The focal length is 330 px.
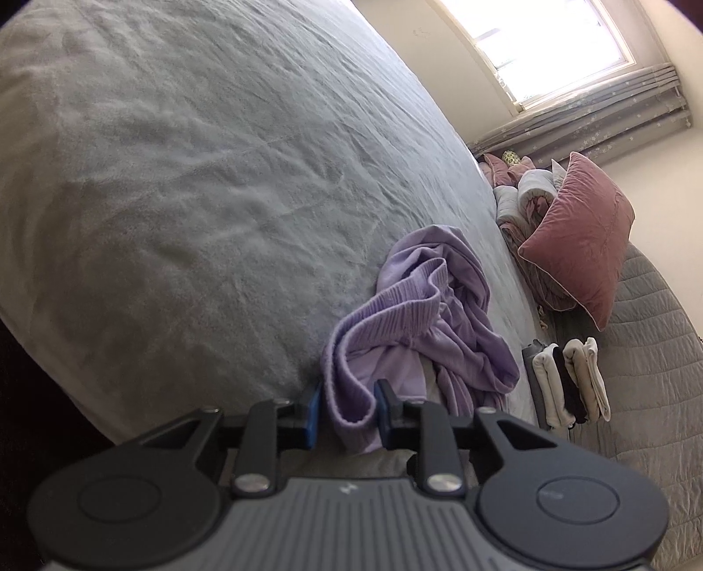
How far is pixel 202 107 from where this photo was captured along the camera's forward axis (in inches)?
6.41

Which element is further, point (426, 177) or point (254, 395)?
point (426, 177)

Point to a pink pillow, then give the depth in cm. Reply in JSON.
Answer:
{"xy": [579, 237], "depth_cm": 86.5}

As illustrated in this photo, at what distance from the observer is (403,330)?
0.636 feet

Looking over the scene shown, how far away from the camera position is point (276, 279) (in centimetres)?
16.6

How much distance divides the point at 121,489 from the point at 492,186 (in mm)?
2075

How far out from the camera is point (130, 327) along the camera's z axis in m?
0.104

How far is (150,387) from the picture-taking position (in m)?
0.105

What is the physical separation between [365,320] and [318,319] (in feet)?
0.085

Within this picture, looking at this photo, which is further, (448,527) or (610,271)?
(610,271)

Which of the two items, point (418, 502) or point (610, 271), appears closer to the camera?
point (418, 502)

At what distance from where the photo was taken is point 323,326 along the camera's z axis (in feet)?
0.593

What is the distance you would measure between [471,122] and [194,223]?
2678 mm

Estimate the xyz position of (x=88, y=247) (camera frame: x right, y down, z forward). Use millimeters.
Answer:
(-101, -24, 97)

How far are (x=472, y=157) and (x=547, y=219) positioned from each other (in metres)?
0.622

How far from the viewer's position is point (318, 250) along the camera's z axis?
0.206 metres

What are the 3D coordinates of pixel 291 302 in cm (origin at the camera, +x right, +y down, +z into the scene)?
(-3.0, -0.3, 16.9)

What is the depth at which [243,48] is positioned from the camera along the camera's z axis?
0.736ft
